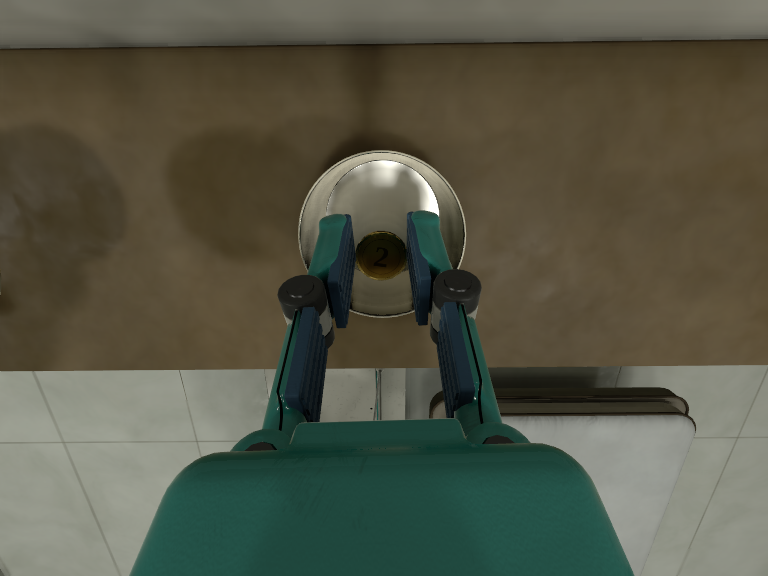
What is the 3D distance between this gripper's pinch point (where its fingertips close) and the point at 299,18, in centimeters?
14.1

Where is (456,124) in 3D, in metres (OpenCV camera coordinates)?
(0.049, -0.111, 0.221)

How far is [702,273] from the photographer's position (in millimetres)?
256

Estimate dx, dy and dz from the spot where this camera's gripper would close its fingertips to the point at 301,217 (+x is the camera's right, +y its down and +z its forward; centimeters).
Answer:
(-4.0, -2.2, 2.7)

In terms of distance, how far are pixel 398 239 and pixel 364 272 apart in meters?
0.023

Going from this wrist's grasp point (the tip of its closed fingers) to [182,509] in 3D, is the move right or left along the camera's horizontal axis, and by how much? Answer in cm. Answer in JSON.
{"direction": "left", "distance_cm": 2.8}

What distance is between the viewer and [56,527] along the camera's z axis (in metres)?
1.637

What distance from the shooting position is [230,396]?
137.5 centimetres

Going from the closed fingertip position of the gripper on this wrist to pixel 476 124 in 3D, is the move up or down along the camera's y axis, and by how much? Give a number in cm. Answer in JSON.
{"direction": "up", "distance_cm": 9.8}

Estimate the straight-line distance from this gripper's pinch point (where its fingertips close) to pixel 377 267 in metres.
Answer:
0.020

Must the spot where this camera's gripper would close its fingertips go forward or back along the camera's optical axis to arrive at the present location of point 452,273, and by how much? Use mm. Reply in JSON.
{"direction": "back", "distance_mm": 31}

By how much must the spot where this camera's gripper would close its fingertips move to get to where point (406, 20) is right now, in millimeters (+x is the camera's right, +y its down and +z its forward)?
(14, -131, 40)

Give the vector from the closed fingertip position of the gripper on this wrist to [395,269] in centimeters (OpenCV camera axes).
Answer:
(0.7, 0.4, 2.0)

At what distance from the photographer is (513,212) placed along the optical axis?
240 mm

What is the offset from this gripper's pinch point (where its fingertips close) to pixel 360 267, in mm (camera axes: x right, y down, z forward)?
(-10, 3, 19)

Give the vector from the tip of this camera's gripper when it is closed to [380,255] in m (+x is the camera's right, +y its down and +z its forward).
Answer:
(0.000, -0.002, 0.017)

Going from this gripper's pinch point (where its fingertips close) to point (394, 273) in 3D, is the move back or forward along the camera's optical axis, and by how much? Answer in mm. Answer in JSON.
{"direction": "forward", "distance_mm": 21}

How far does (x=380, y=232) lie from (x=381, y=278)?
0.076 ft

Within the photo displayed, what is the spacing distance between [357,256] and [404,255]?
22mm

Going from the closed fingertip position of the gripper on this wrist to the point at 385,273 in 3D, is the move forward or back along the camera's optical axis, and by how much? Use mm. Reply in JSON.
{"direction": "forward", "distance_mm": 21}
